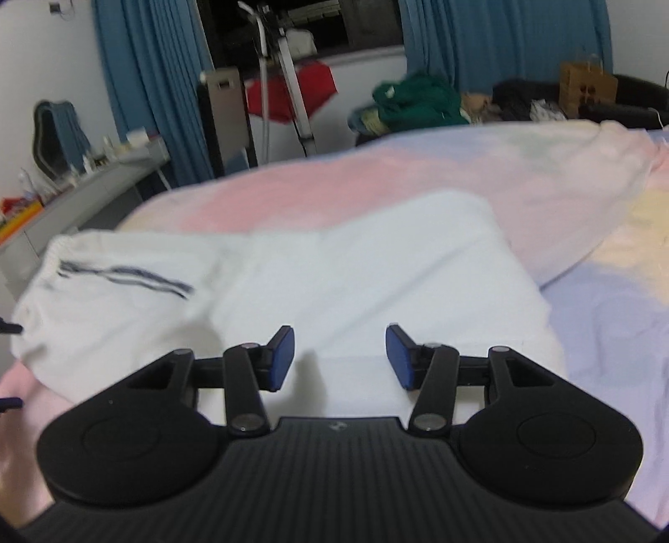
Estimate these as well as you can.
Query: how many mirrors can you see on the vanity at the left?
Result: just one
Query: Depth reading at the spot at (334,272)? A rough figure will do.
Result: 0.29 meters.
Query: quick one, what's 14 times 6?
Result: 14 times 6 is 84.
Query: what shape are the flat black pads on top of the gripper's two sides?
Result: round discs
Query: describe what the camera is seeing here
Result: A black gripper faces a white piece of fabric with dark stripes lying on a pastel-coloured bed, with a vanity, blue curtains and assorted household items behind it.
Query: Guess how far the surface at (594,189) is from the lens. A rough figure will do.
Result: 0.34 meters.
